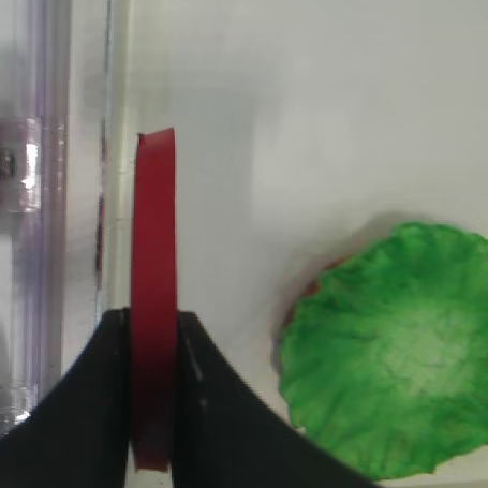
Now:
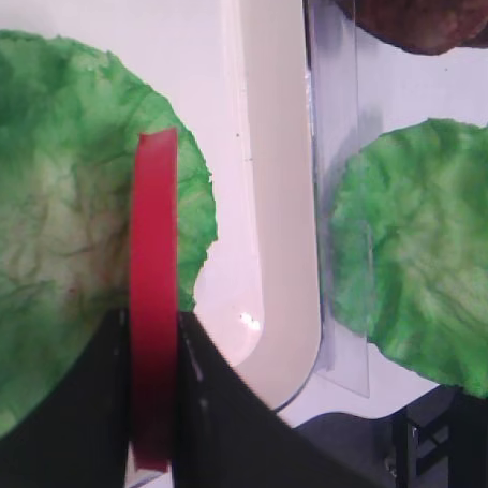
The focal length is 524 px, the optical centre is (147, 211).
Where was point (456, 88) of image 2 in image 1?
out of view
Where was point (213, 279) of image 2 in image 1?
out of view
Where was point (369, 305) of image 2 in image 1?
out of view
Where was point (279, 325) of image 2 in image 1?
out of view
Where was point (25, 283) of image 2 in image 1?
[402, 378]
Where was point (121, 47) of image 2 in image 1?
out of view
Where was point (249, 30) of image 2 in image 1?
out of view
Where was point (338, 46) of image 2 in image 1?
out of view
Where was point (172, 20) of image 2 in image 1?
out of view
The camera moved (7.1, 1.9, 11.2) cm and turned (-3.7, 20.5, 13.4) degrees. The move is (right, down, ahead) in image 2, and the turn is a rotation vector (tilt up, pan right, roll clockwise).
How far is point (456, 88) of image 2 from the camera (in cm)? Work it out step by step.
In image 1: out of view, so can't triangulate
Estimated depth ≈ 27.1 cm
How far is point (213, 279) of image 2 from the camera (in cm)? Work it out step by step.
In image 1: out of view, so can't triangulate
Estimated depth ≈ 21.2 cm
